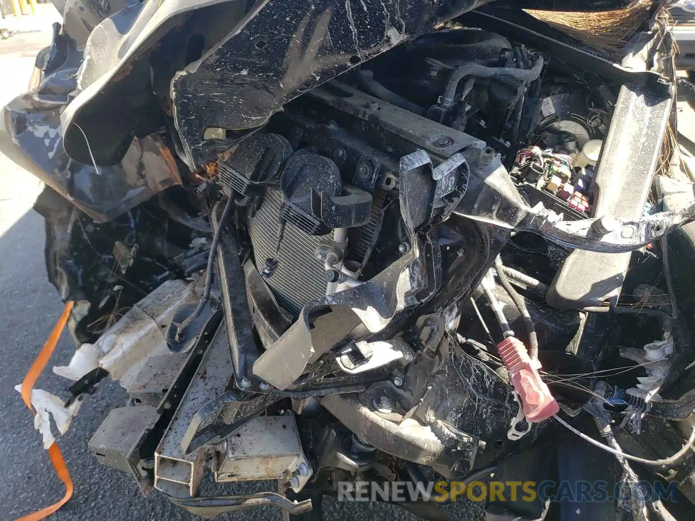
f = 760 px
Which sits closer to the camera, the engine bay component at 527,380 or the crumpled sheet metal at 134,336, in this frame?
the engine bay component
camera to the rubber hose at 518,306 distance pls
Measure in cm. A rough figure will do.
117 centimetres
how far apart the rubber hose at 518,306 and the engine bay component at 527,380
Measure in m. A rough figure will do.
0.15 metres
